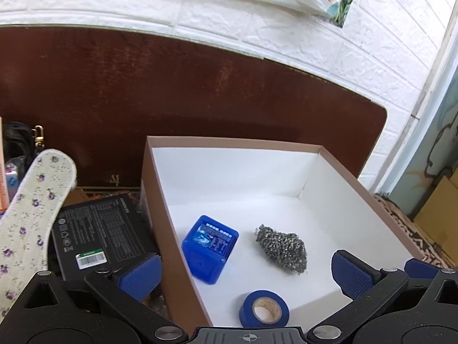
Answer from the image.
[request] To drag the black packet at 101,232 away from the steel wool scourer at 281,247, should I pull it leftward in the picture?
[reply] Yes
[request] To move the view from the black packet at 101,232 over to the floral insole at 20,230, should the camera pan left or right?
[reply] Left
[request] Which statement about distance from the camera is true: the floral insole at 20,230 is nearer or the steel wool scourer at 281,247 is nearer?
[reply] The floral insole is nearer
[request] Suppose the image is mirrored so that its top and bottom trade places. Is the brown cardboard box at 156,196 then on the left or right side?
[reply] Left
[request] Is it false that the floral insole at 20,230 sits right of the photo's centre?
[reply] Yes
